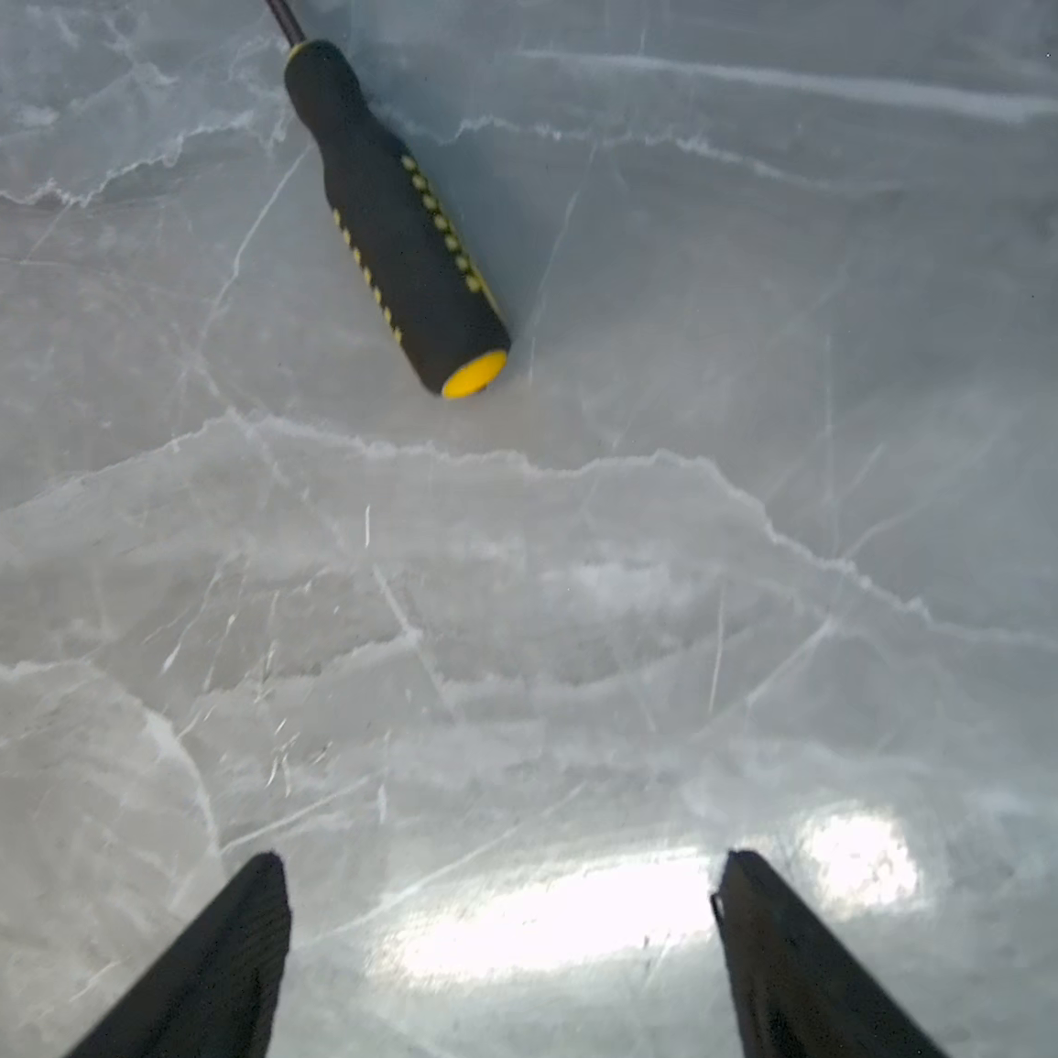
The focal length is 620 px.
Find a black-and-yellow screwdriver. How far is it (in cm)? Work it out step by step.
Location: (405, 229)
Edge pixels: (334, 215), (422, 170)
Span in pixels = √((422 − 334)² + (215 − 170)²) = 99 px
Actual span ≈ 2.5 cm
Depth = focal length × actual span ÷ span in pixels = 620 × 2.5 ÷ 99 = 15.7 cm
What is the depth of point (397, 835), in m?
0.199
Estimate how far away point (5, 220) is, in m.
0.207
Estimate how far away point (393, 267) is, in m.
0.152
